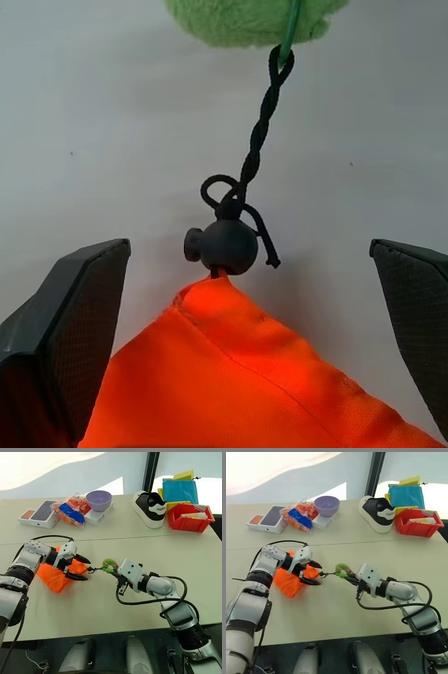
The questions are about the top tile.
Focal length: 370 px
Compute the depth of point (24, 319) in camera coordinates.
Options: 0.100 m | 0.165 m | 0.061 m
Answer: 0.061 m
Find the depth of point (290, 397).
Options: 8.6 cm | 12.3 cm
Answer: 8.6 cm
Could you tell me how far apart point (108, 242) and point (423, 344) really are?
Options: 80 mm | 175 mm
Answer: 80 mm
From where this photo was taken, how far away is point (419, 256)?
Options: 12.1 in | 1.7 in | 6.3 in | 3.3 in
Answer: 3.3 in
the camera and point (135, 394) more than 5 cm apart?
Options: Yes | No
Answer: Yes
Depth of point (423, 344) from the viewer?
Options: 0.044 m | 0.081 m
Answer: 0.081 m
